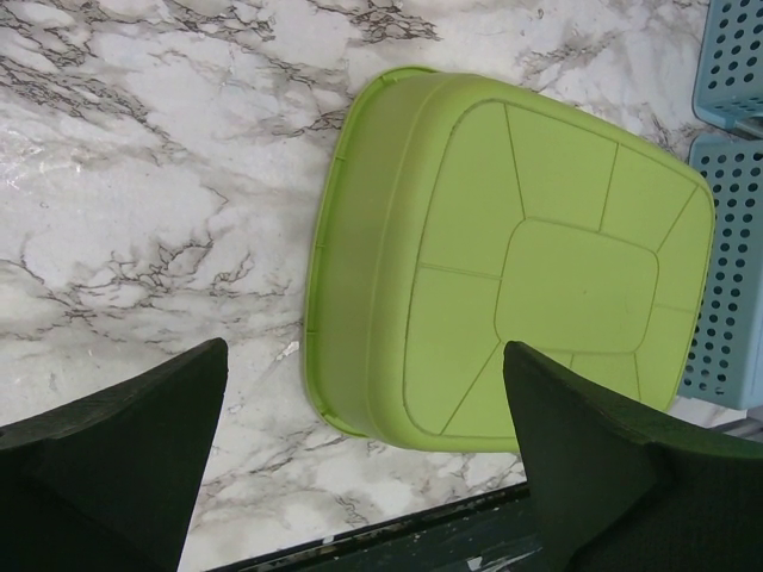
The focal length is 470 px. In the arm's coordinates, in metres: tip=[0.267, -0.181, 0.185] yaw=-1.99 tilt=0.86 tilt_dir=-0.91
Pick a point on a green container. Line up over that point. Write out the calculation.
Green container: at (494, 215)
Spot straight below the gripper: (246, 288)
Gap right in the image ~ 0.133 m
Gap up in the image ~ 0.045 m
Image right, in the arm's axes = (cos(yaw), sin(yaw)) = (cos(-1.99), sin(-1.99)) = (-0.407, -0.913)
Image up, in the arm's axes = (-sin(yaw), cos(yaw)) = (0.913, -0.407)
Move = gap right * image right + gap up * image up = 0.133 * (-0.407, -0.913) + 0.045 * (0.913, -0.407) = (-0.013, -0.140) m
Goal = tip + move = (0.267, -0.181) + (-0.013, -0.140) = (0.254, -0.321) m
Distance to move = sqrt((-0.013)**2 + (-0.140)**2) = 0.141 m
Lined up to begin with (within 0.02 m)? 0.141 >= 0.02, so no
